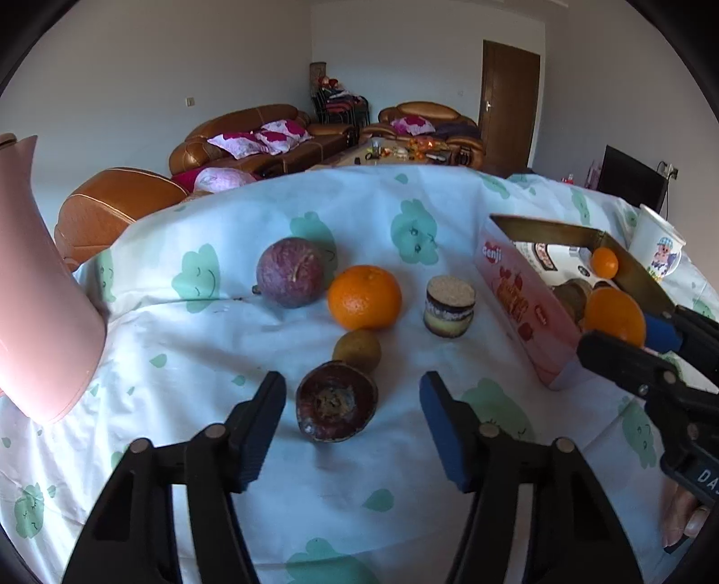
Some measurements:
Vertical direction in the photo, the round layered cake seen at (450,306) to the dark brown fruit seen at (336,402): down.
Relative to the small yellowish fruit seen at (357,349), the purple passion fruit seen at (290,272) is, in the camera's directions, 2 in left, 2 in up and 1 in forward.
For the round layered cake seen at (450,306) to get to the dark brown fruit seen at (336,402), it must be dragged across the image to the left.
